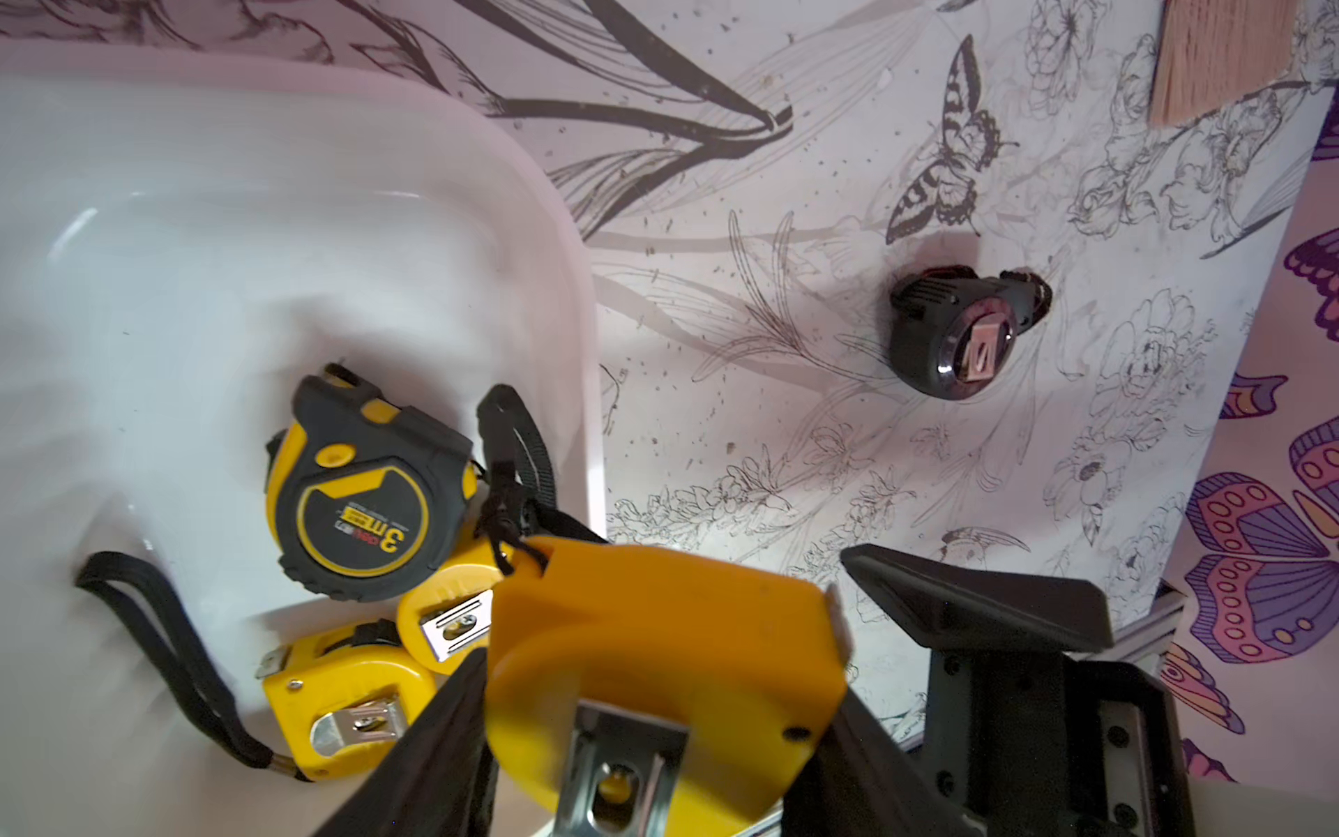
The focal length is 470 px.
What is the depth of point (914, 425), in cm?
27.9
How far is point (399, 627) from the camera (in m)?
0.18
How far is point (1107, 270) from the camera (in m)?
0.30
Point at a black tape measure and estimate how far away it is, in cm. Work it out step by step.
Location: (374, 483)
Endpoints: (308, 588), (408, 407)
Size in pixels = sqrt((408 - 308)**2 + (588 - 407)**2) = 207 px
Real size ~ 6.5 cm
Depth = focal length * real size / size in pixels = 470 * 6.5 / 207 = 14.8 cm
